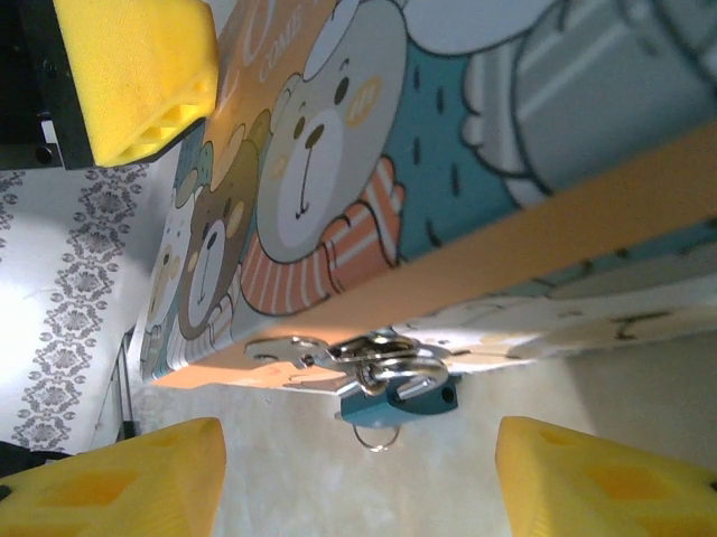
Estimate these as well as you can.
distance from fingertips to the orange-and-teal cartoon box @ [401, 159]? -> roughly 6.5 centimetres
